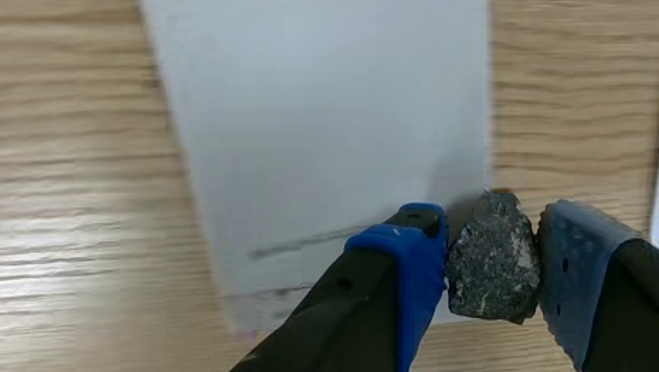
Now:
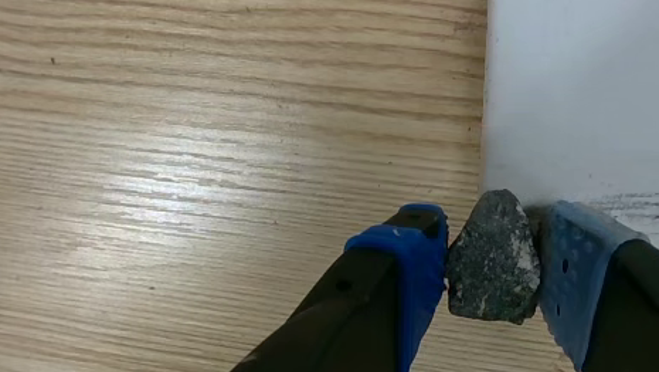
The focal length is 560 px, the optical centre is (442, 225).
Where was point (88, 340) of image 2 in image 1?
out of view
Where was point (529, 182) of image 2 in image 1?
[248, 225]
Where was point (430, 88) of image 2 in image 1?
[137, 148]
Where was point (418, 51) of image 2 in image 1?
[114, 114]
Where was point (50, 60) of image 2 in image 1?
out of view
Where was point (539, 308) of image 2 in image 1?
on the gripper
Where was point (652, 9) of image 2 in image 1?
[311, 47]
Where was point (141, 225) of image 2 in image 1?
out of view
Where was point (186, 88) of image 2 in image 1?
out of view
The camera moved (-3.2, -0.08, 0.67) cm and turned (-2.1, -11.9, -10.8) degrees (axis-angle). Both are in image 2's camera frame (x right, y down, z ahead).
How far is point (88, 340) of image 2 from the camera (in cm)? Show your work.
Same point in image 1: out of view, so can't triangulate
Depth by eye ≈ 17.4 cm
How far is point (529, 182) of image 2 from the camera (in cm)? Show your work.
Same point in image 1: (248, 225)
Lens distortion: small
With the camera's turn undone = (248, 225) rotated by (2.1, 11.9, 10.8) degrees = (375, 181)
Disparity in x = 375 - 529 = -154 px
Pixels from centre = 375 - 442 = -67 px
Depth = (focal length × move right - pixels from centre × move ahead) / disparity = (560 × (-3.2) - (-67) × 0.67) / (-154) = (-1792 - (-44.89)) / (-154) = -1747.11 / (-154) = 11.3 cm
